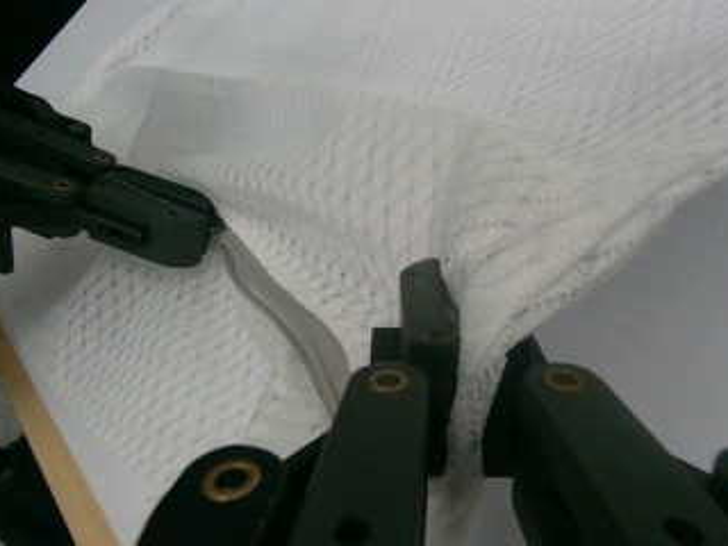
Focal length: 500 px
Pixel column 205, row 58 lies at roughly 12 inches from the camera.
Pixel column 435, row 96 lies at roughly 8 inches from the camera.
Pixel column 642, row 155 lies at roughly 5 inches from the camera.
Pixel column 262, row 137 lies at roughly 9 inches from the camera.
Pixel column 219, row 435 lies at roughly 7 inches from the camera.
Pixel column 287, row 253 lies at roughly 7 inches from the camera.
